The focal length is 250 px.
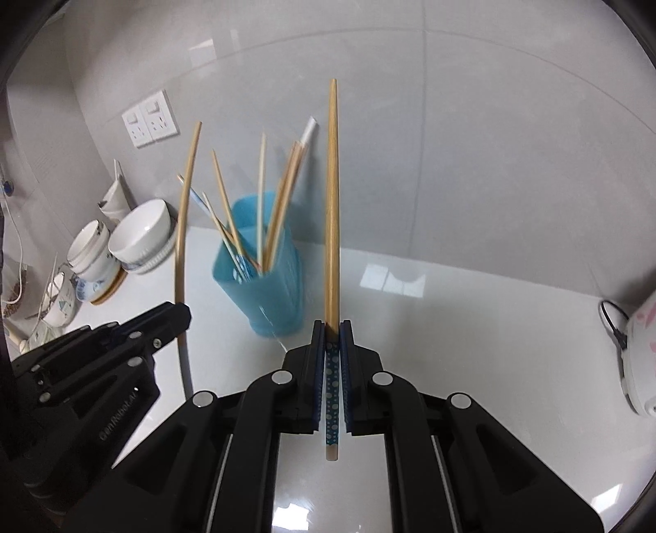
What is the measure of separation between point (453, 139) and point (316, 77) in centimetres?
16.6

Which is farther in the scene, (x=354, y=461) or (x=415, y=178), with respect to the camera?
(x=415, y=178)

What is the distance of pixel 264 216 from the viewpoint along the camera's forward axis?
0.360 meters

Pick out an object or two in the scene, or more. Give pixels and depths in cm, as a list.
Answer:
- holder [267, 291]: 26.4 cm

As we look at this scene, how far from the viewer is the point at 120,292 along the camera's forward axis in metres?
0.435

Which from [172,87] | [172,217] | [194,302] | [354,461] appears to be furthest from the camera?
[172,217]

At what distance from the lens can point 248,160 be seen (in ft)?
1.123

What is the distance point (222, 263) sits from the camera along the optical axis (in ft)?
0.934

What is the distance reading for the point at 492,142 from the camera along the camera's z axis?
8.43 inches

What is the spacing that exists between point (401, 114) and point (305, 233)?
25.8cm

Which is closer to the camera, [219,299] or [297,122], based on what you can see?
[297,122]

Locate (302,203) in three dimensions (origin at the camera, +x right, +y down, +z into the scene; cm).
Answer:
(-4.9, -9.8, 38.1)

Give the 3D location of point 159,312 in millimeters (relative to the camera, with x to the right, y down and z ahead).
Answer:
(-101, 26, 120)

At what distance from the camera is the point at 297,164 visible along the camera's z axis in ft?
0.906

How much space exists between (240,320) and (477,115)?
41.5cm

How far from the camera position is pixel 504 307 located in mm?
324

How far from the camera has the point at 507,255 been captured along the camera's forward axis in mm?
320

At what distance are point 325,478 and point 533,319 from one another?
370mm
